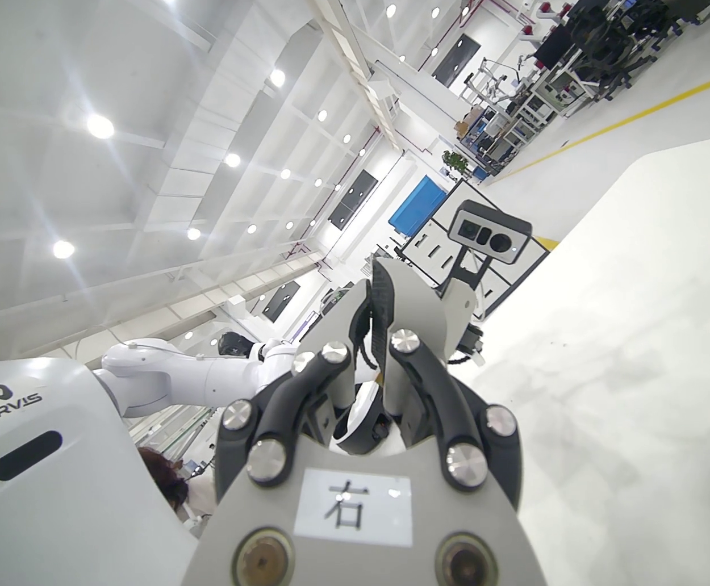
depth reading for the surface at (203, 185) ... 3.61 meters
the surface at (337, 149) compared to the surface at (646, 293), nearer ... the surface at (646, 293)
the surface at (313, 176) camera distance ... 5.69 meters
camera depth of the surface at (126, 87) ... 2.31 meters
distance between the surface at (613, 397) and the surface at (337, 149) ... 6.37 meters
the surface at (613, 397) camera depth ... 0.24 meters
line length the surface at (126, 87) to the surface at (646, 293) ... 3.77 meters
